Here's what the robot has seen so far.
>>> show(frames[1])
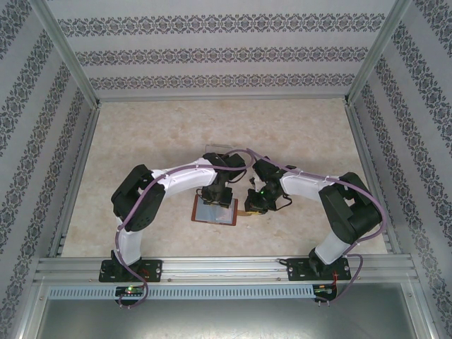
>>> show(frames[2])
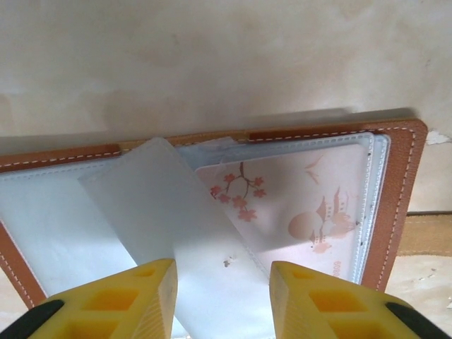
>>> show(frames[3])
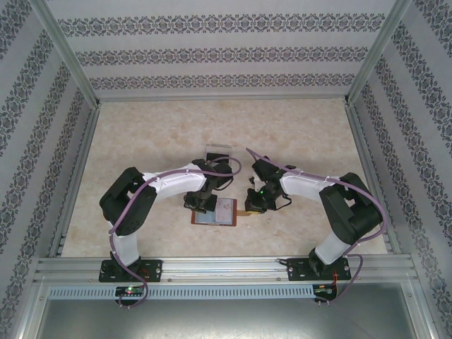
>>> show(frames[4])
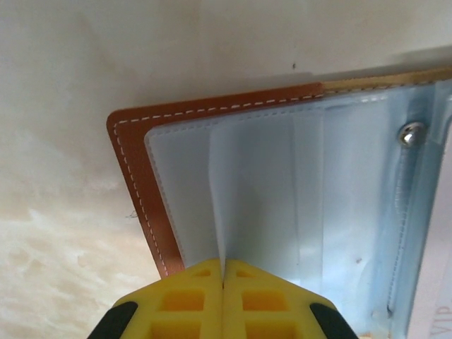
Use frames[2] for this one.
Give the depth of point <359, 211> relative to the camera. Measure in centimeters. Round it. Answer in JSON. {"estimate_cm": 10}
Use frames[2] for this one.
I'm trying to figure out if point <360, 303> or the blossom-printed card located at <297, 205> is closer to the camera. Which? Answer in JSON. {"estimate": "point <360, 303>"}
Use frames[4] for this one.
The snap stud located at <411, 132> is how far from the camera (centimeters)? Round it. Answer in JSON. {"estimate_cm": 7}
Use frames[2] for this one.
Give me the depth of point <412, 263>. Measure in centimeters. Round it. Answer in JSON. {"estimate_cm": 12}
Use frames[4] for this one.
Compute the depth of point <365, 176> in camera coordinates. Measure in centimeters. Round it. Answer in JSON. {"estimate_cm": 8}
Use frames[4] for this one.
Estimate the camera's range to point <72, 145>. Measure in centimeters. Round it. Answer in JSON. {"estimate_cm": 9}
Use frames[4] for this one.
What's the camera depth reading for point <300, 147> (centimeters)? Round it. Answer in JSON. {"estimate_cm": 8}
